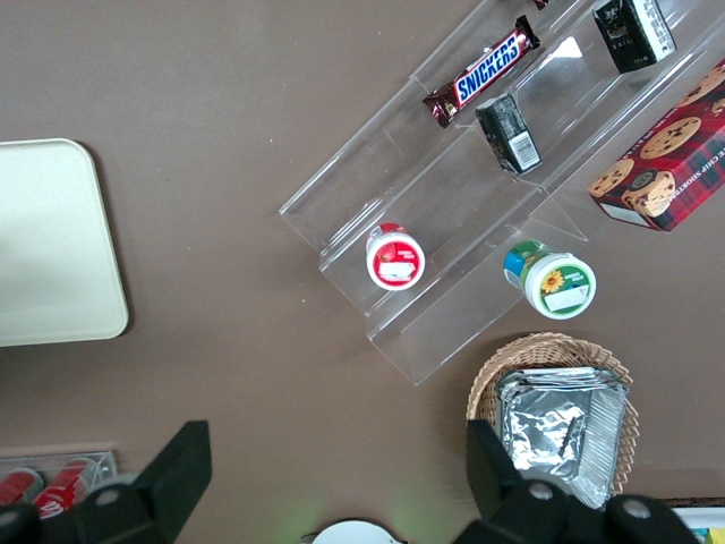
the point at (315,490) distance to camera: 67 cm.
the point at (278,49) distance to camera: 51 cm.
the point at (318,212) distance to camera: 56 cm.
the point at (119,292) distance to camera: 58 cm.
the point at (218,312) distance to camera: 59 cm.
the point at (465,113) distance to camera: 52 cm.
